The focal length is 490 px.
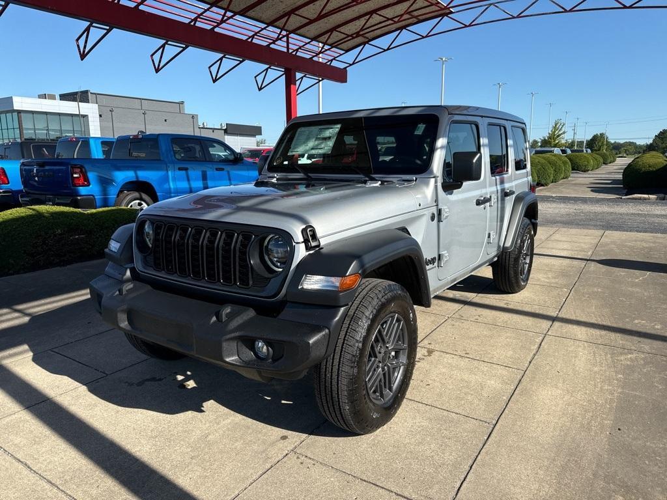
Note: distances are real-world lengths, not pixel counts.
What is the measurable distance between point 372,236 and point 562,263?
209 inches

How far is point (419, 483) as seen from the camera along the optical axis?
7.95 feet

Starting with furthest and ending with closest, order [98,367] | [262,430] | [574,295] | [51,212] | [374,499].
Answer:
[51,212], [574,295], [98,367], [262,430], [374,499]

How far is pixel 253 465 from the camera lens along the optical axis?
2578 mm

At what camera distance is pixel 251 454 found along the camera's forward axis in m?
2.68

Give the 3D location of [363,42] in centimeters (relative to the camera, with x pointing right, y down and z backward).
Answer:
(91, -621, -1461)

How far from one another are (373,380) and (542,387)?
4.46ft

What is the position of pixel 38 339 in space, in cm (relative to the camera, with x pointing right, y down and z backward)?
(-261, 79, -431)

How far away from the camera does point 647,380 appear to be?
346 cm

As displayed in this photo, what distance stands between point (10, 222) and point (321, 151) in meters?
4.75

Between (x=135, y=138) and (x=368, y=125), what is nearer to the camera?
(x=368, y=125)

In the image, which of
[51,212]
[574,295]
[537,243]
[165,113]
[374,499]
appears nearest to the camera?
[374,499]

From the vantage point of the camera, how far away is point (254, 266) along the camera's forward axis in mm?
2588

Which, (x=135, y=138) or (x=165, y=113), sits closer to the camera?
(x=135, y=138)

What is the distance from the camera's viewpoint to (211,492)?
237cm

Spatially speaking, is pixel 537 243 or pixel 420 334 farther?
pixel 537 243

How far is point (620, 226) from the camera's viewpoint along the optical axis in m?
10.7

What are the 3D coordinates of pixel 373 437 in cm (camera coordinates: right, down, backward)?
(23, 109, -283)

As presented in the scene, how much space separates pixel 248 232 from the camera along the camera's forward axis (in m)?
2.61

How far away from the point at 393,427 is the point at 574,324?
2.56 metres

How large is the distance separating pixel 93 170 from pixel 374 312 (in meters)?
7.17

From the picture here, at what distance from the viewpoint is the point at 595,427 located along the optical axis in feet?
9.46

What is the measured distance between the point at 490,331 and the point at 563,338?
1.99 feet
